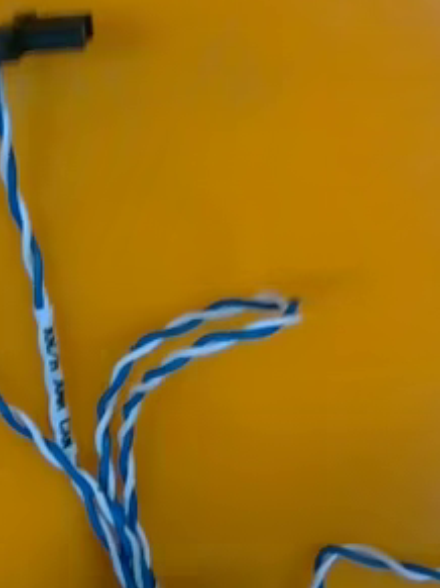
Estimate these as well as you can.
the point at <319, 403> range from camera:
11.9 cm.
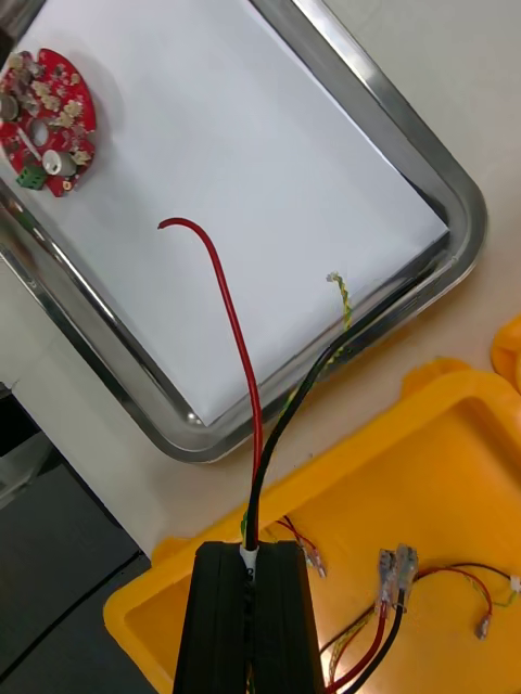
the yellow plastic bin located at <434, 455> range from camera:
29.1 cm.
